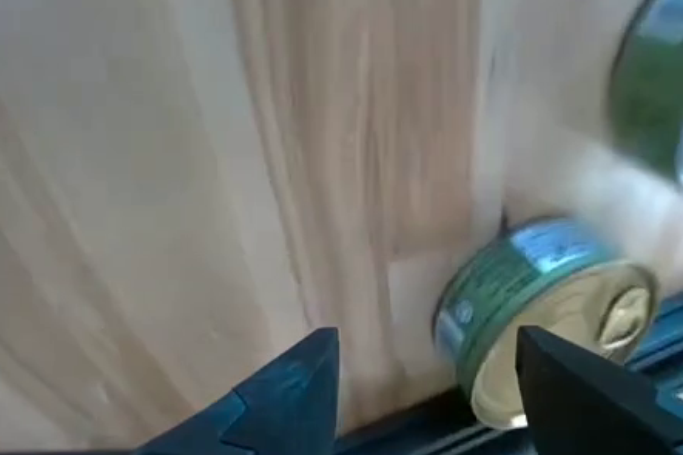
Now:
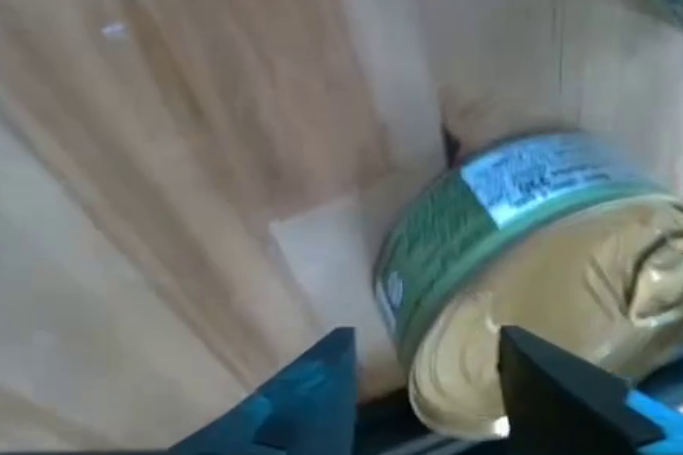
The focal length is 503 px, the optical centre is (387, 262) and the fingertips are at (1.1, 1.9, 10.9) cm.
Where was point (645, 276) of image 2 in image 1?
[613, 314]
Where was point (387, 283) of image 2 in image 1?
[455, 308]
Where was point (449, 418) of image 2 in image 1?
[494, 408]
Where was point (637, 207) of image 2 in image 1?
[617, 268]
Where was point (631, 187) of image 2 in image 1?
[614, 254]
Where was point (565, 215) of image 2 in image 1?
[580, 268]
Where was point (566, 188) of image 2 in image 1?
[581, 252]
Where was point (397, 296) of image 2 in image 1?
[466, 316]
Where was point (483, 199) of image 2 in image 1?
[533, 254]
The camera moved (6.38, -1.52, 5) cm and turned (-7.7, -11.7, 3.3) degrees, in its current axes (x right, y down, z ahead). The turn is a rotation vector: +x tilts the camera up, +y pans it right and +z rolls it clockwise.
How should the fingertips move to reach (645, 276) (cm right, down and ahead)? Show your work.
Same point in image 1: (613, 314)
Lens distortion: small
With the camera's turn undone = (613, 314) rotated by (7.7, 11.7, -3.3) degrees = (751, 230)
Disparity in x = 751 - 645 = 106 px
Pixels from centre = 751 - 387 = 364 px
Depth = (focal length * move right - pixels from centre * move ahead) / disparity = (503 * 6.38 - 364 * 5) / 106 = (3209.14 - 1820) / 106 = 1389.14 / 106 = 13.1 cm
Right of the camera = (x - centre x) * depth / focal length = (645 - 387) * 13.1 / 503 = 6.7 cm
Down from the camera = (y - centre y) * depth / focal length = (276 - 262) * 13.1 / 503 = 0.4 cm
Offset = (right, down, depth) - fingertips = (6.7, 0.4, 13.1) - (1.1, 1.9, 10.9) = (5.6, -1.5, 2.2) cm
Between the fingers? no
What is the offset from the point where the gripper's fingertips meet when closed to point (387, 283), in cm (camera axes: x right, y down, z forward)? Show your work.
Same point in image 1: (455, 308)
Lens distortion: small
With the camera's turn undone = (455, 308) rotated by (7.7, 11.7, -3.3) degrees = (565, 233)
Disparity in x = 565 - 387 = 178 px
Pixels from centre = 565 - 387 = 178 px
Depth = (focal length * move right - pixels from centre * move ahead) / disparity = (503 * 6.38 - 178 * 5) / 178 = (3209.14 - 890) / 178 = 2319.14 / 178 = 13.0 cm
Right of the camera = (x - centre x) * depth / focal length = (387 - 387) * 13.0 / 503 = 0.0 cm
Down from the camera = (y - centre y) * depth / focal length = (283 - 262) * 13.0 / 503 = 0.5 cm
Offset = (right, down, depth) - fingertips = (0.0, 0.5, 13.0) - (1.1, 1.9, 10.9) = (-1.1, -1.4, 2.1) cm
Between the fingers? no
